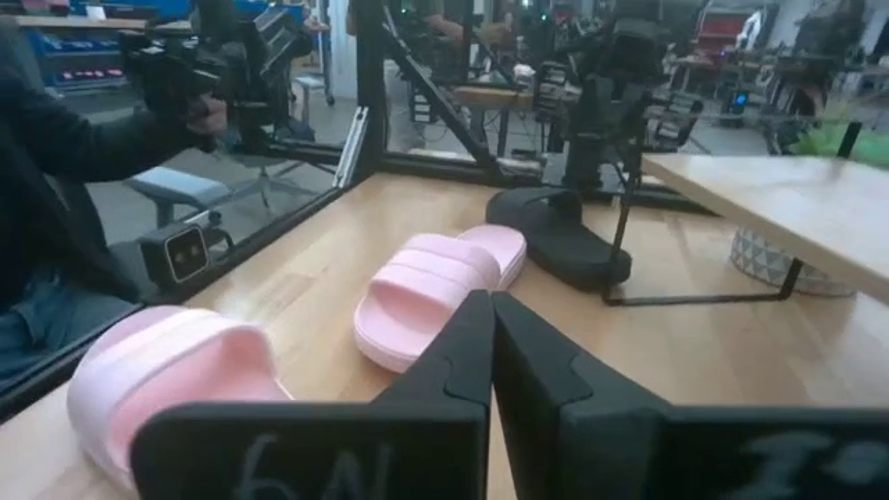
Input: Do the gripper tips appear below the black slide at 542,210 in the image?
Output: Yes.
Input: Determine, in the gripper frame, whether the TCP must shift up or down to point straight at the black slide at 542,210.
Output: Down.
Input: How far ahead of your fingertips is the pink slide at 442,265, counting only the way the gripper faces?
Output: About 0.246 meters.
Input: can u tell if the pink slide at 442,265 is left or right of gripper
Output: Left.
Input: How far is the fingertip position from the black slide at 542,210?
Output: About 0.443 meters.
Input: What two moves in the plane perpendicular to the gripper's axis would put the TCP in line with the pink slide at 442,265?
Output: 0.012 meters to the left / 0.086 meters down.
